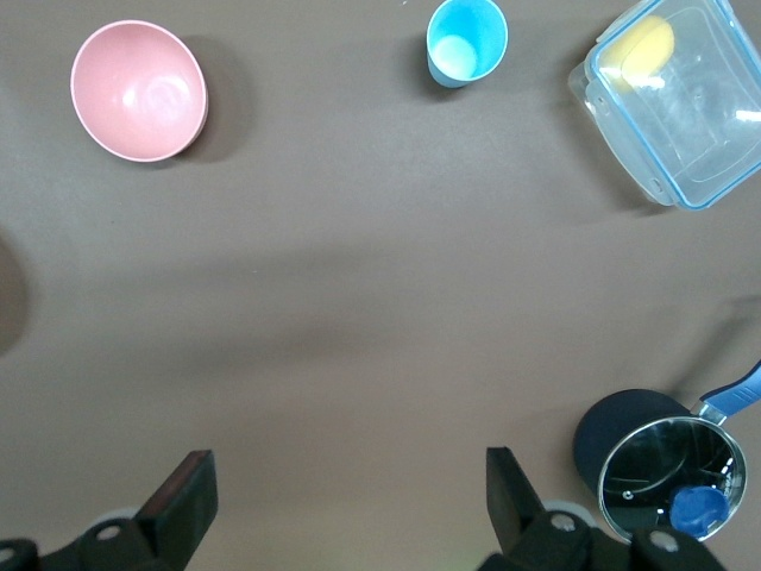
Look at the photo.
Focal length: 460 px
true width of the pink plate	13.4 centimeters
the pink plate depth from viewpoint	50.0 centimeters
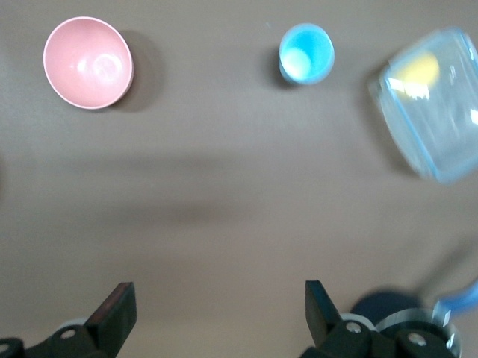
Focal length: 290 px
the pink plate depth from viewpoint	47.5 centimeters
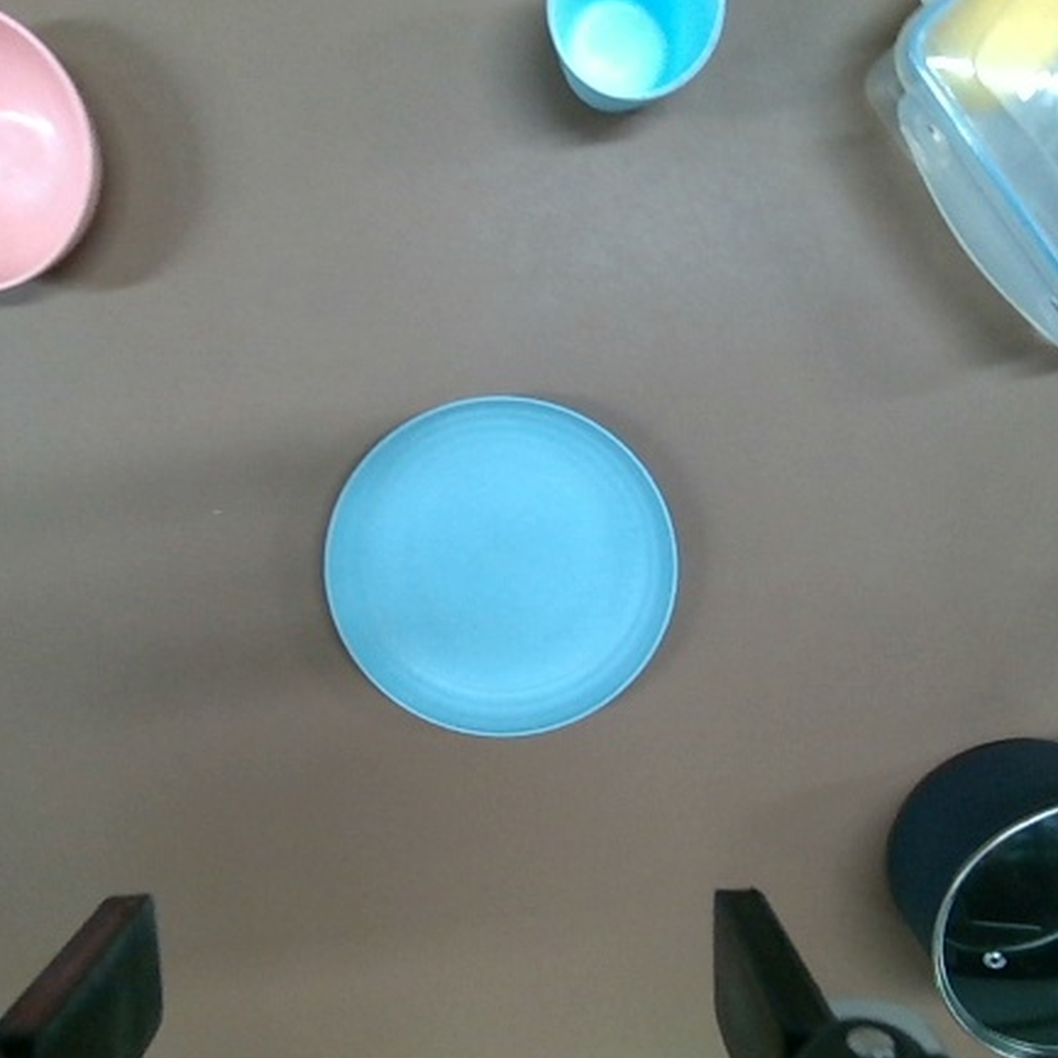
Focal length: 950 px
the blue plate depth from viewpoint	56.0 centimeters
